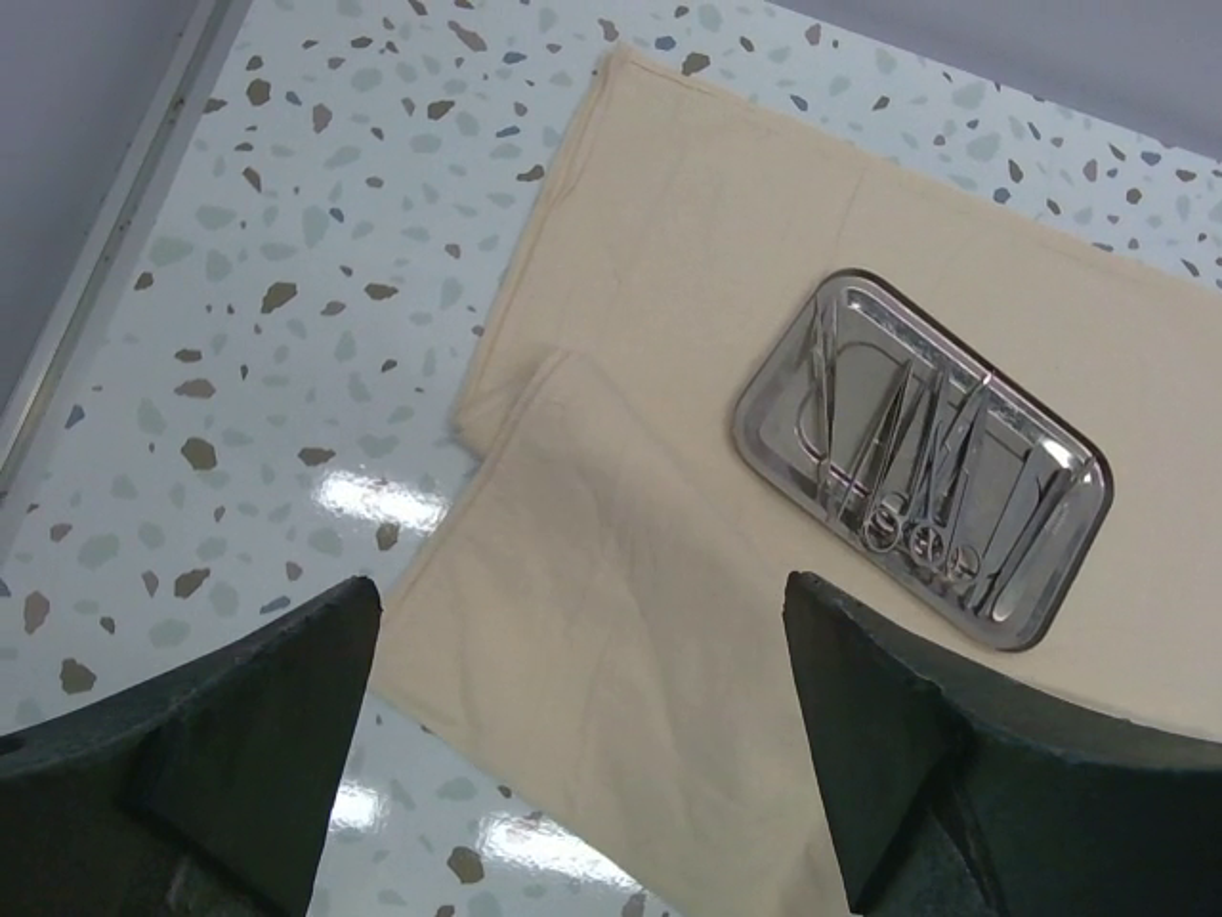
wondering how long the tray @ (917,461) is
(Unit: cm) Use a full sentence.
Judging from the image, the tray @ (917,461) is about 25.0cm long.
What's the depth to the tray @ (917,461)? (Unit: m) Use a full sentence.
The distance between the lens and the tray @ (917,461) is 0.486m.
